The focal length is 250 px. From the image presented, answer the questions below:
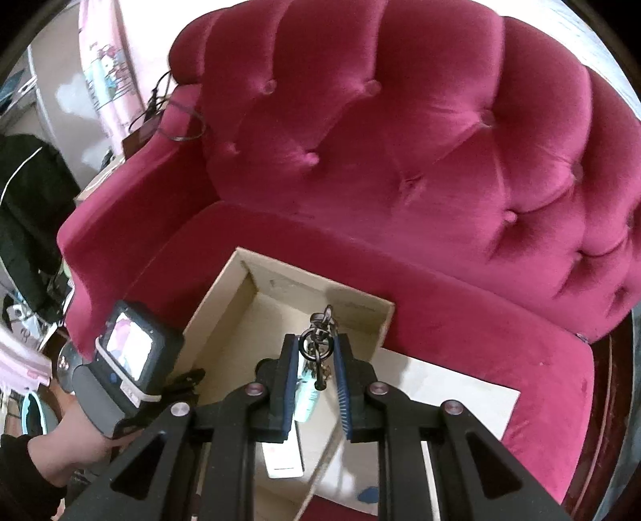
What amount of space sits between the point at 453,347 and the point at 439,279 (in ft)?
0.420

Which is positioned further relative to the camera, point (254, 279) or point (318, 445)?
point (254, 279)

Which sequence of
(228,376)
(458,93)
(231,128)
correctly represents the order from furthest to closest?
(231,128), (228,376), (458,93)

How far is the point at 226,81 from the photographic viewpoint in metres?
0.345

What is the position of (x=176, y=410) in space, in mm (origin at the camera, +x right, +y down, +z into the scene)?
(-45, 44, 62)

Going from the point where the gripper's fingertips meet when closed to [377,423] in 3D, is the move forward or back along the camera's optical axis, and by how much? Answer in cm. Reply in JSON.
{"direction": "back", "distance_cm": 6.3}

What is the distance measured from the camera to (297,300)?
1.186 ft

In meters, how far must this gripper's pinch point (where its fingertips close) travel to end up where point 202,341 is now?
0.223

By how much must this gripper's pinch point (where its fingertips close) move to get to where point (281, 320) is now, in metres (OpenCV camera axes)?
(-0.057, 0.033, 0.251)

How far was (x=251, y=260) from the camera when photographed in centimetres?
32.0

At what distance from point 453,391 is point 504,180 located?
0.314m

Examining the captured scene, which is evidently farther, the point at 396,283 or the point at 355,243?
the point at 355,243

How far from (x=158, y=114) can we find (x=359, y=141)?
526 mm

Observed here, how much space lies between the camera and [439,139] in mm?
273

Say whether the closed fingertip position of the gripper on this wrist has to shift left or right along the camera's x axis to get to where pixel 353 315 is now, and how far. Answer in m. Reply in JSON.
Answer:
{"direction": "right", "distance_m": 0.048}

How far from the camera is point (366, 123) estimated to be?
1.018 feet

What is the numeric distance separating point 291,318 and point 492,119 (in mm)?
438

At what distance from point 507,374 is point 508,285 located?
6.32 inches

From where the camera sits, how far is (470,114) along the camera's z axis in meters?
0.239

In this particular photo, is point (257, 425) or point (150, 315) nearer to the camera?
point (257, 425)

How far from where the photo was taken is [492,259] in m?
0.340

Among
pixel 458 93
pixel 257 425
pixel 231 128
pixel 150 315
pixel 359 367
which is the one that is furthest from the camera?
pixel 231 128

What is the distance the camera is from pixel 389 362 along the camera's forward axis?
329 millimetres

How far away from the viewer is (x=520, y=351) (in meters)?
0.304

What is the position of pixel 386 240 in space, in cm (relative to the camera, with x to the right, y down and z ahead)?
(12.7, -6.5, 43.3)

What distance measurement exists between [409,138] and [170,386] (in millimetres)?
444

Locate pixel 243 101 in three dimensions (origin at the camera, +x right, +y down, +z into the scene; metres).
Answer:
(-0.138, -0.331, 0.366)
